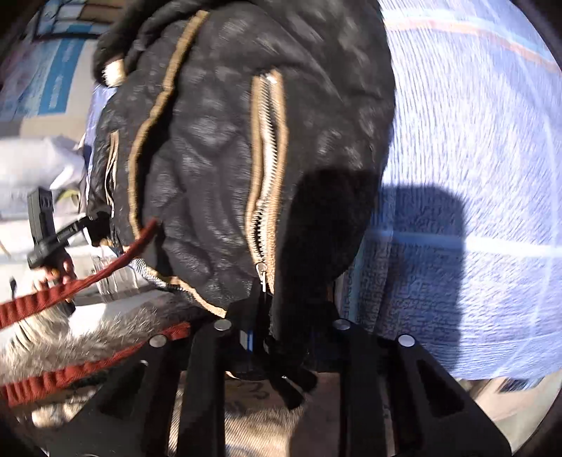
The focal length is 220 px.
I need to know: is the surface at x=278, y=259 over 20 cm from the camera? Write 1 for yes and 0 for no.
0
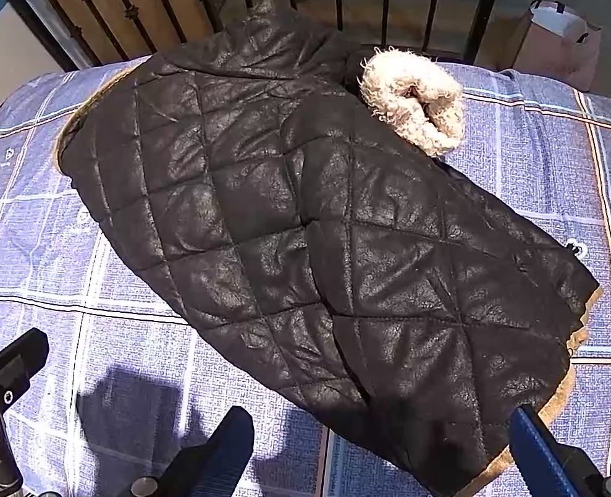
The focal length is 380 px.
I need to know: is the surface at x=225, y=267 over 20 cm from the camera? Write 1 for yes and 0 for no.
1
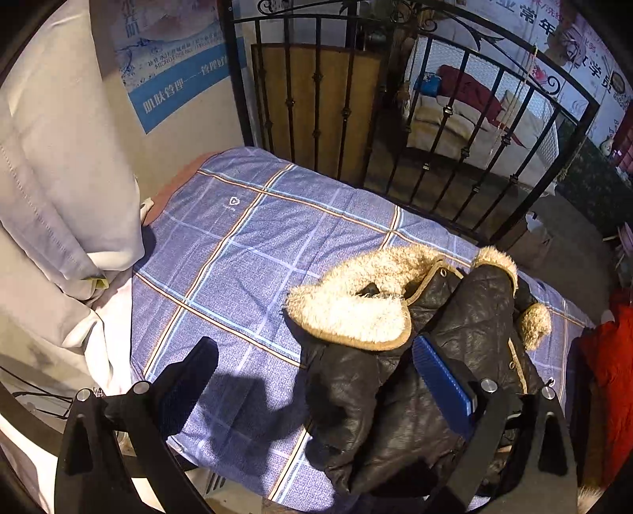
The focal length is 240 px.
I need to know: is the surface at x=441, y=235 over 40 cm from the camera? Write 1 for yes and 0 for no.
1
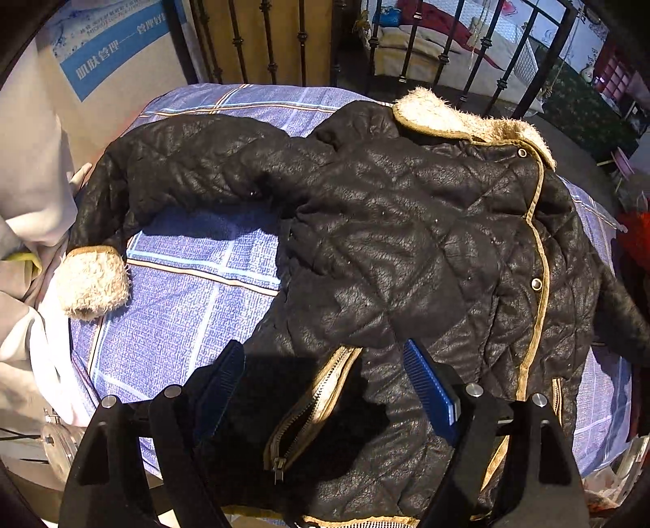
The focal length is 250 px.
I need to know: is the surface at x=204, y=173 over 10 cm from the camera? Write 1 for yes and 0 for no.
1
